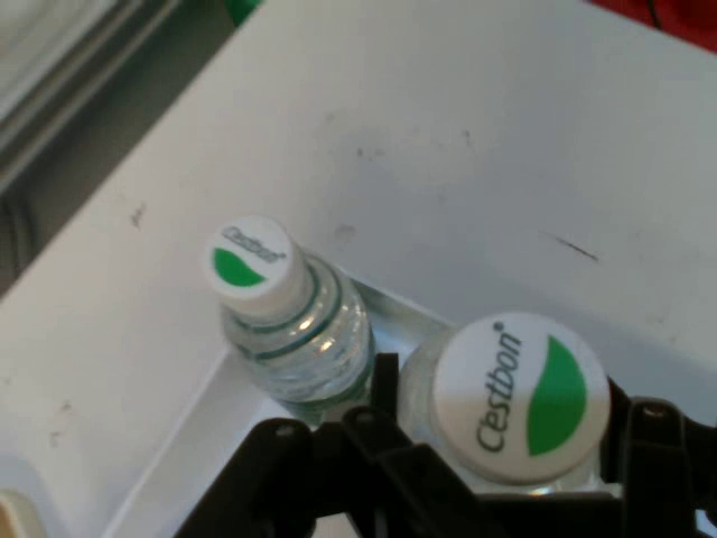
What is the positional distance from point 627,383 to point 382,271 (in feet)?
0.504

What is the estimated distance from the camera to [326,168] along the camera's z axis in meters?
0.458

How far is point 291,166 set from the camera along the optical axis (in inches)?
18.23

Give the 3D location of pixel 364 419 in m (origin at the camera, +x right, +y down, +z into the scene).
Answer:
(0.001, 0.030, 0.134)

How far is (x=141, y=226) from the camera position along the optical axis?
1.519ft

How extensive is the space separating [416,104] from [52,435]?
31.5cm

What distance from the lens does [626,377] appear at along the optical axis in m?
0.375

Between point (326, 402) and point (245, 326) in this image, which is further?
point (326, 402)

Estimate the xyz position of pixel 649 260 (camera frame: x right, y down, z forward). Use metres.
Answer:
(0.169, -0.004, 0.398)

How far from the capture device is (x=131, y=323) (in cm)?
43.6

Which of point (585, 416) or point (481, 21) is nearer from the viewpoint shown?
point (585, 416)

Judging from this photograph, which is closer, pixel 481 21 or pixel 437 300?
pixel 437 300

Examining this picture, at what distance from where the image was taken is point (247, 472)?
4.62 inches

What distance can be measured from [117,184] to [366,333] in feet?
0.890

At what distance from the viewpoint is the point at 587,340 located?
386mm

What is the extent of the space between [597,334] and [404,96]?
20.6 cm

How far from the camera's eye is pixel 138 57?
642 millimetres

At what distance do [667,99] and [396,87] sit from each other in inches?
6.93

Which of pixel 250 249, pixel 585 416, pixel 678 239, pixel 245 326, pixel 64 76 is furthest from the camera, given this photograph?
pixel 64 76

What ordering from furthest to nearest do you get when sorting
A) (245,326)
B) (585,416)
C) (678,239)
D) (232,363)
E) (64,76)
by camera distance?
(64,76) > (678,239) > (232,363) > (245,326) > (585,416)

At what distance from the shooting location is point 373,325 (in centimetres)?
39.6

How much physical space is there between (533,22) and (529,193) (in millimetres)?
135

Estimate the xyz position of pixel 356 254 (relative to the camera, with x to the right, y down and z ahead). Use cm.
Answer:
(-0.2, -0.8, 43.0)
